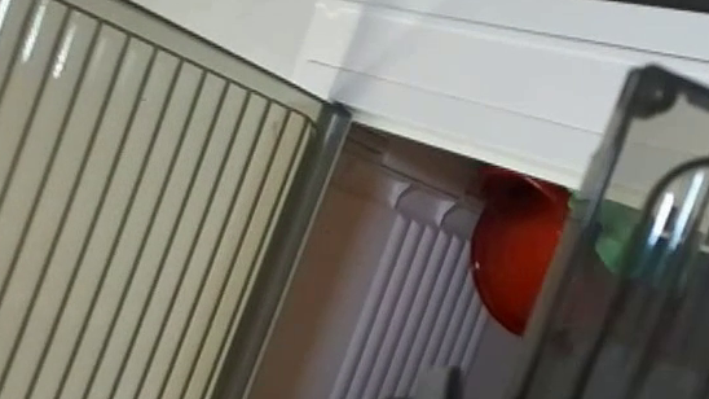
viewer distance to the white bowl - No white bowl visible.
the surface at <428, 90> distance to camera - 0.400 meters.
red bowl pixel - <515, 246>
